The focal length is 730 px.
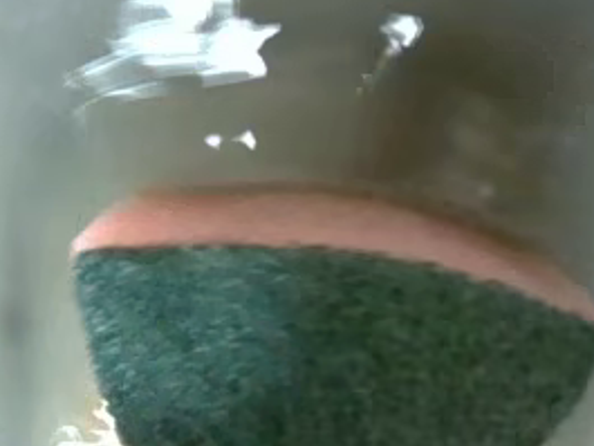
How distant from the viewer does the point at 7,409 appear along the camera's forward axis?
103 mm

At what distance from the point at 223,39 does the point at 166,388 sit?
0.04 meters

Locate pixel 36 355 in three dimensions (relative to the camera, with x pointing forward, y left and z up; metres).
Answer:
(0.101, 0.037, -0.019)

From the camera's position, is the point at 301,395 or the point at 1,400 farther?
the point at 1,400

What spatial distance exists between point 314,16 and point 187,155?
0.02 metres

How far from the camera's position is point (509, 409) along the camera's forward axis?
7.9 centimetres

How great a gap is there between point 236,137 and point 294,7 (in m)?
0.02

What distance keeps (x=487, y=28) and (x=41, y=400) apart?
7.7cm

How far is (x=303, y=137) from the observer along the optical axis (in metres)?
0.09

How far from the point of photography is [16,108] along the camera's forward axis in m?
0.09

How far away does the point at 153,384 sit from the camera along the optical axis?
0.08 meters

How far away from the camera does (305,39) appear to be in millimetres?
89

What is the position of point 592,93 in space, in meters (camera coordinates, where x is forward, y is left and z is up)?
(0.088, -0.035, 0.015)

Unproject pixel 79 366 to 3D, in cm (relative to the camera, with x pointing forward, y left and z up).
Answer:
(10.1, 3.1, -2.0)

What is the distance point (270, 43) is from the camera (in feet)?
0.29

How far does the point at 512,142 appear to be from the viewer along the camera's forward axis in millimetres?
90

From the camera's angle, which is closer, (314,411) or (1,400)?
(314,411)

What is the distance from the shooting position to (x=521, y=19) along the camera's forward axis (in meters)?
0.09

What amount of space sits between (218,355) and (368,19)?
43 mm
